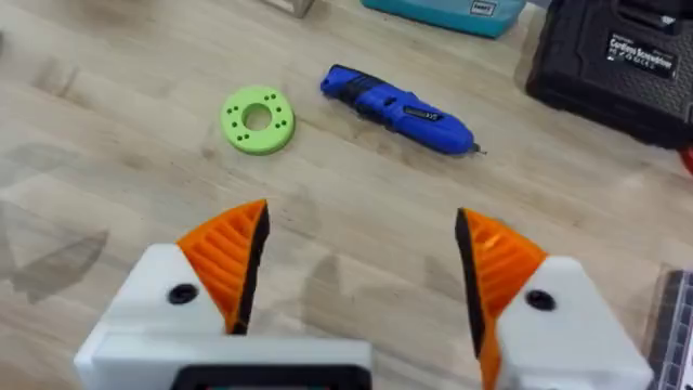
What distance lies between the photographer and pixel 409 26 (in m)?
0.566

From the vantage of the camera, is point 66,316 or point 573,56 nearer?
point 66,316

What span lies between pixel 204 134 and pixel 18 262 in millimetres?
253

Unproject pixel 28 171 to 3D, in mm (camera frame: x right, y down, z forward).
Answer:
(-390, -21, 478)

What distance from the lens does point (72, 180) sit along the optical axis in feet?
1.575

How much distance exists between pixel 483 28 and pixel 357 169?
0.271m

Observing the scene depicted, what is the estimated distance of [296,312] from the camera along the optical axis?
0.465m

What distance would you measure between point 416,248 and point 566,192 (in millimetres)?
219

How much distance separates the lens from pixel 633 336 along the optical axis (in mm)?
489

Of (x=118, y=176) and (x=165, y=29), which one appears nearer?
(x=118, y=176)

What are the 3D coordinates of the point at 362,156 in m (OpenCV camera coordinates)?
(0.014, -0.043, 0.515)

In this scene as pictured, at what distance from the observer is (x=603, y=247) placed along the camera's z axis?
1.679 ft

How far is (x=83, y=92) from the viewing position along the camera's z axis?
0.506 m

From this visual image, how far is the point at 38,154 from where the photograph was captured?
48.4 centimetres

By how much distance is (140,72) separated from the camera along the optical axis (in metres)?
0.518

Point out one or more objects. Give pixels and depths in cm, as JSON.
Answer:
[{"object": "bright blue cylindrical screwdriver", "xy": [399, 107], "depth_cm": 49.0}, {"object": "round lime-green plastic disc", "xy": [258, 118], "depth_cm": 50.8}]

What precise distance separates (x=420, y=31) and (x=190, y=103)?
0.332m

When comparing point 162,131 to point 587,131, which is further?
point 587,131
